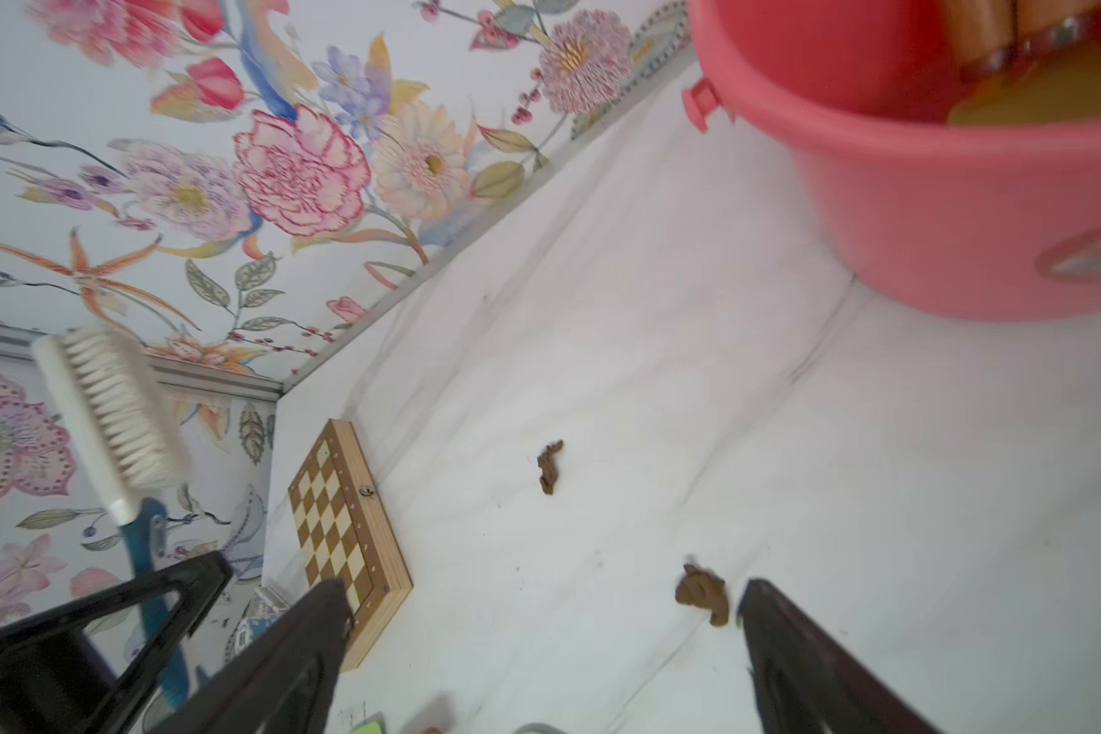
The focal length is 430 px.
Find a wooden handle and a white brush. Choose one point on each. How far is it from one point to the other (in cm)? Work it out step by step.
Wooden handle: pixel (983, 40), depth ≈ 18.3 cm
White brush: pixel (102, 382), depth ≈ 20.0 cm
Offset across the image ≈ 42.0 cm
Depth offset = 20.0 - 18.3 = 1.7 cm
Total distance = sqrt(offset across the image^2 + depth offset^2) = sqrt(42.0^2 + 1.7^2) = 42.0 cm
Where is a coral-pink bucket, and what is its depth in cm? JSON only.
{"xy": [987, 224], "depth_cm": 13.4}
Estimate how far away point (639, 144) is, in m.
0.373
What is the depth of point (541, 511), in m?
0.353
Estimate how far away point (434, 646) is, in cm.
39.2
